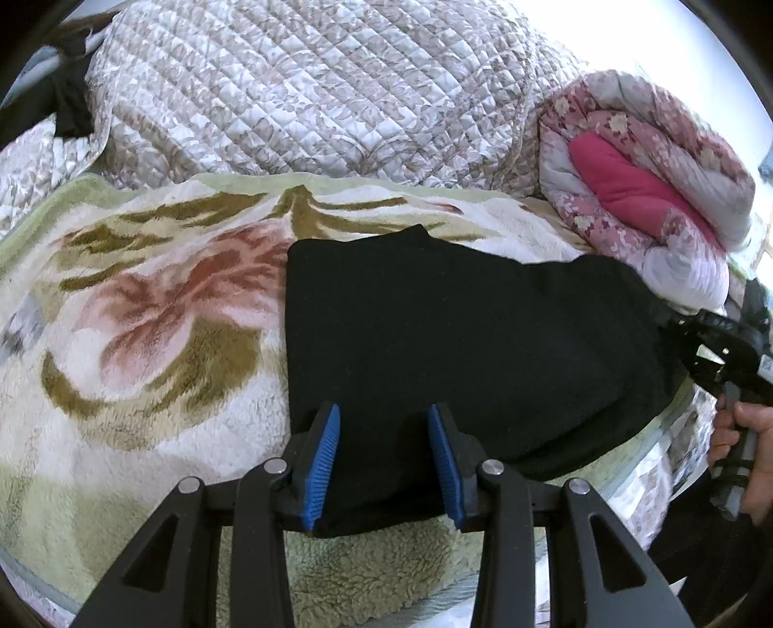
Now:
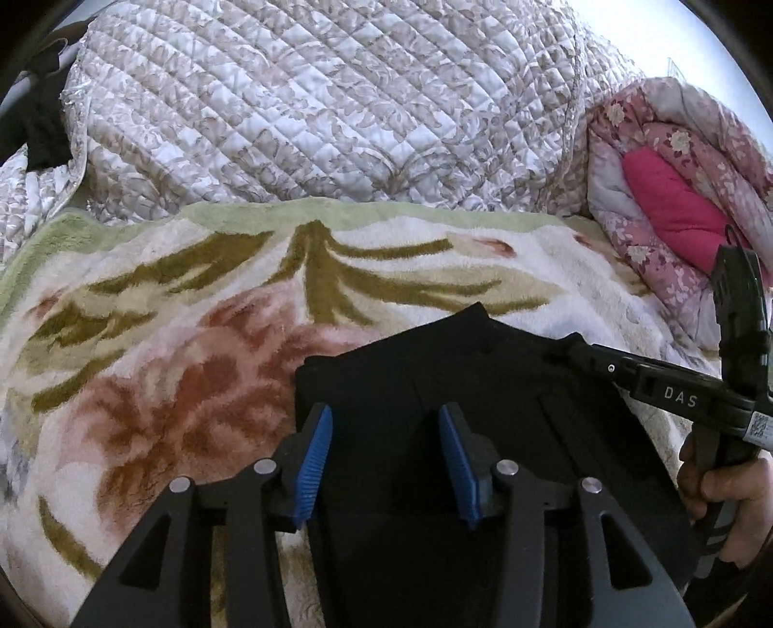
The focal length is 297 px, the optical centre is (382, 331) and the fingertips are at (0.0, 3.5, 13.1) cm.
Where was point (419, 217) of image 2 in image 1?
[383, 186]
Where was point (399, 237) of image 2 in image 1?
[365, 196]
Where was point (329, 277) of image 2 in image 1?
[309, 220]
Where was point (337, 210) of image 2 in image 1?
[318, 181]
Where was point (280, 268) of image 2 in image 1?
[273, 211]
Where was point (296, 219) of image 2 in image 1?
[285, 185]
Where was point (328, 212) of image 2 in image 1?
[310, 182]
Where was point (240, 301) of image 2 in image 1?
[242, 227]
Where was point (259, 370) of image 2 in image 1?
[256, 259]
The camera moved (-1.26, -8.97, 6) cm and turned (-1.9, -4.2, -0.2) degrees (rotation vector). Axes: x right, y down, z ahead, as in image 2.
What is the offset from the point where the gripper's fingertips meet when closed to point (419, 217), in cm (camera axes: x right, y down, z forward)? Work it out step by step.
Same point in image 1: (383, 186)
Lens distortion: too large to triangulate
Depth ~ 32.1 cm
Right of the camera ~ 4.3 cm
Down from the camera ~ -13.1 cm
Offset = (right, down, depth) - fingertips = (4.3, -13.1, 32.1) - (0.0, 3.5, 13.1) = (4.3, -16.6, 19.0) cm
Between the fingers? no
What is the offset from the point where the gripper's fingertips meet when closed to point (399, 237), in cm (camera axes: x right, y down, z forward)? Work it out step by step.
Same point in image 1: (365, 196)
Lens distortion: too large to triangulate
Depth ~ 28.6 cm
Right of the camera ~ 1.8 cm
Down from the camera ~ -9.4 cm
Offset = (right, down, depth) - fingertips = (1.8, -9.4, 28.6) - (0.0, 3.5, 13.1) = (1.8, -12.9, 15.5) cm
Between the fingers? no
